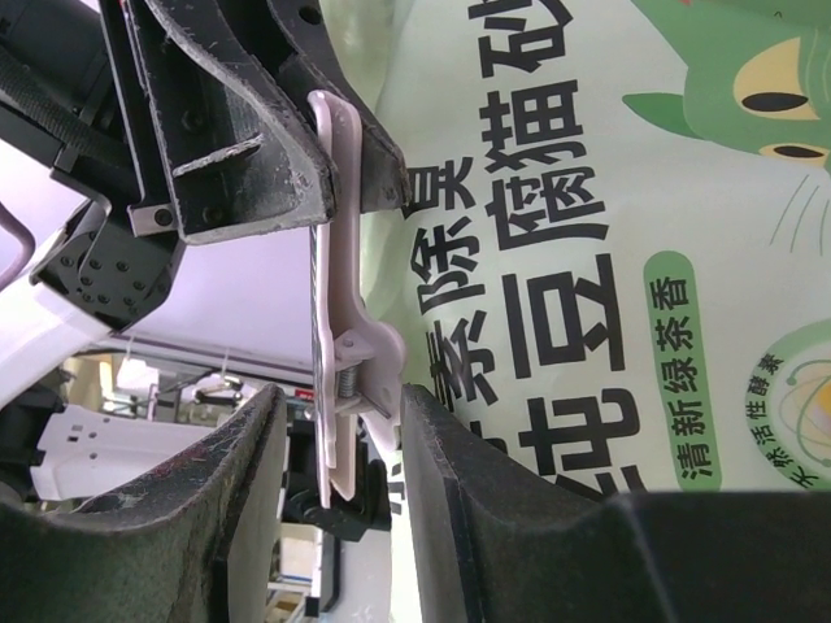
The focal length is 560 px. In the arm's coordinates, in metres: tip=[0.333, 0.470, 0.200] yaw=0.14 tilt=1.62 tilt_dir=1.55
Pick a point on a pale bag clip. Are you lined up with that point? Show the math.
Pale bag clip: pixel (336, 260)
Where the gripper would land if lowered vertically: (346, 392)
Offset right in the picture ≈ 0.032 m
Offset up in the picture ≈ 0.013 m
Picture right, in the arm's axes = (cos(yaw), sin(yaw)) = (cos(0.14), sin(0.14)) = (0.990, 0.140)
Picture up, in the arm's axes = (-sin(yaw), cos(yaw)) = (-0.140, 0.990)
Move = offset right * picture right + offset up * picture up = 0.032 * (0.990, 0.140) + 0.013 * (-0.140, 0.990) = (0.030, 0.017) m
Target = tip + move = (0.333, 0.470) + (0.030, 0.017) = (0.363, 0.487) m
Length of the move = sqrt(0.030^2 + 0.017^2) = 0.034 m
Lined up (within 0.02 m)? 0.034 >= 0.02, so no
